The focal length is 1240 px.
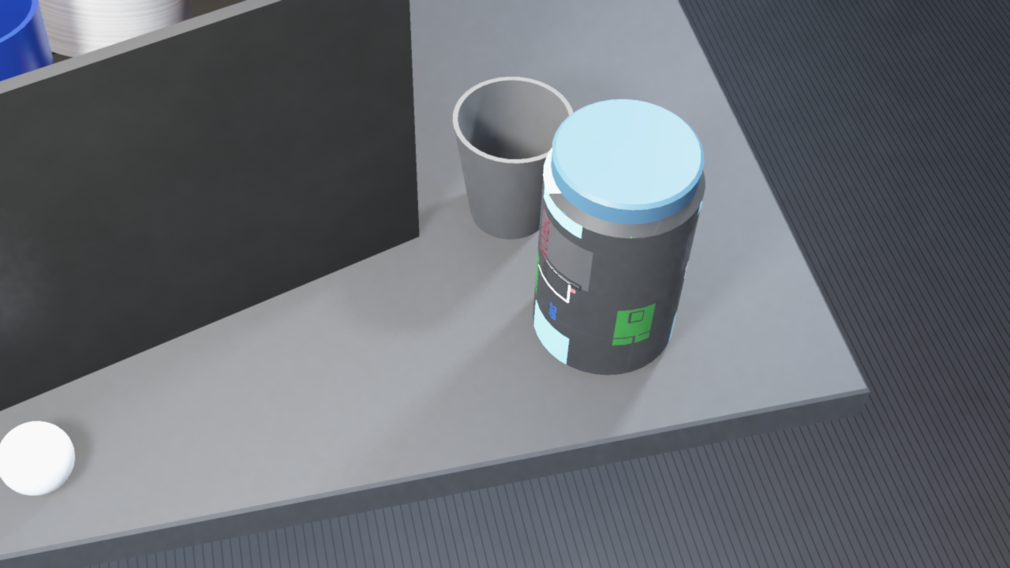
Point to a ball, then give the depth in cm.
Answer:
[35,458], 65.4 cm

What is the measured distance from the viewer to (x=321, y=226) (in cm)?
74.4

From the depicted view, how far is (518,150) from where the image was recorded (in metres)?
0.812

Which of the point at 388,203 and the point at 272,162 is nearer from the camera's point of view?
the point at 272,162

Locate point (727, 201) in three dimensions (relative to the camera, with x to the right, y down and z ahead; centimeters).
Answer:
(14.9, -5.5, 82.9)

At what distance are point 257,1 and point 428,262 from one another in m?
0.234

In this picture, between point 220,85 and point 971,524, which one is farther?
point 971,524

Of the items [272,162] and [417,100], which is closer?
[272,162]

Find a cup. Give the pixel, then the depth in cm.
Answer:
(507,133), 80.3 cm

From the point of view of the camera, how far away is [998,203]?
6.430 feet

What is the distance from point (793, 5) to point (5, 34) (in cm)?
176.4

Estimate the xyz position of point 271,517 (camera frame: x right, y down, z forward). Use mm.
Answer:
(-130, 130, 691)

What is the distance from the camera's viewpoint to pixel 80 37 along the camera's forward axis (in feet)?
2.402

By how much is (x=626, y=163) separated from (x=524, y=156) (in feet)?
0.605

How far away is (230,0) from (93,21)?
0.723 feet

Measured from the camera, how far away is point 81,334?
70.3cm

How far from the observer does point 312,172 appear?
0.706 metres

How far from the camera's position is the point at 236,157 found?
666mm

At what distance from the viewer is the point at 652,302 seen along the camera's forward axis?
685 mm
